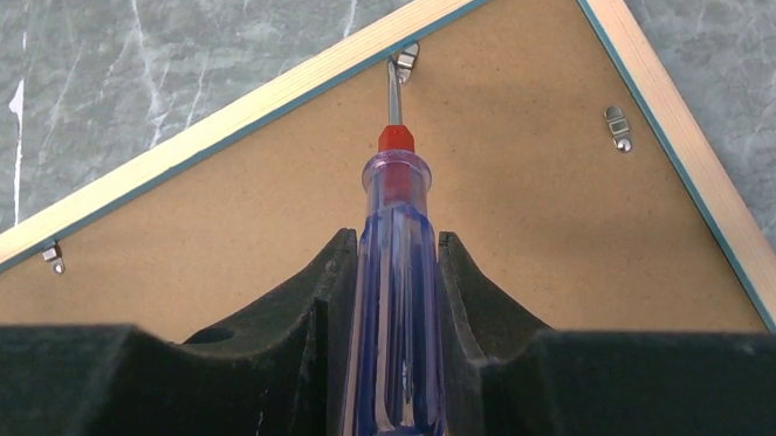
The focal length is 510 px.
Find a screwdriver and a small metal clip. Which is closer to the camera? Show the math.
Screwdriver: at (391, 415), depth ≈ 10.4 cm
Small metal clip: at (616, 119), depth ≈ 24.7 cm
Compare the depths: 10.4 < 24.7
Closer: screwdriver
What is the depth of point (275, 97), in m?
0.262
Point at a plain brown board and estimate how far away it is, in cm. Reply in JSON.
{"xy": [570, 213], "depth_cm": 24.8}
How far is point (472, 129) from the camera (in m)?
0.257
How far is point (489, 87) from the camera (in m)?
0.257
